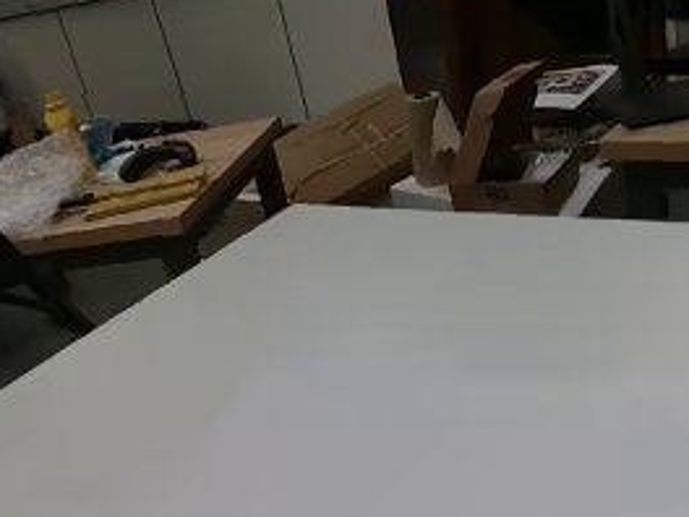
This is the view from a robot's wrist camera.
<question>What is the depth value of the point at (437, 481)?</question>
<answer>Approx. 41.5 centimeters.</answer>
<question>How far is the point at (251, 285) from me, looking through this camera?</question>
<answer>Approx. 69.1 centimeters.</answer>
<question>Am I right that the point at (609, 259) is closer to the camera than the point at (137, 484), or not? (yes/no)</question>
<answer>No.</answer>
